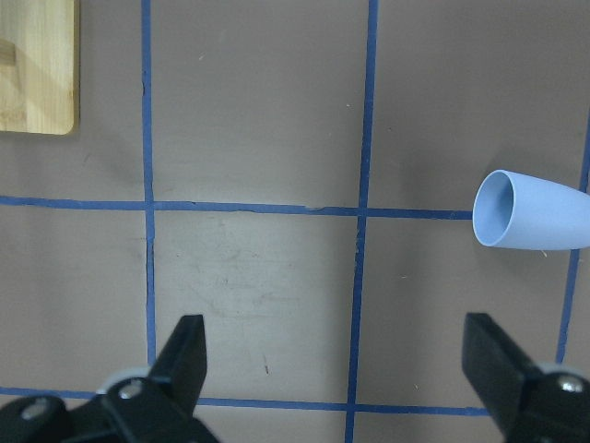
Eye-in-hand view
depth of the spot at [468, 35] (millimeters): 450
the spot at [95, 227] depth value (millimeters): 486
the spot at [366, 239] depth from viewpoint (millimeters): 482
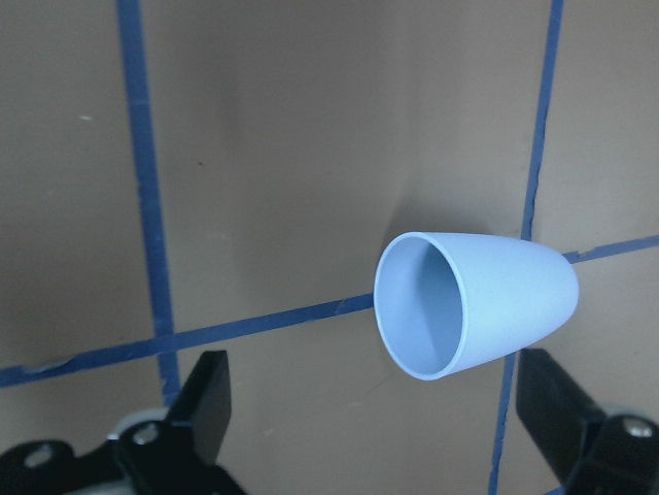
depth of the spot at [270, 294] (millimeters): 266
the spot at [169, 72] depth value (millimeters): 216
the spot at [474, 286] depth from viewpoint (millimeters): 234
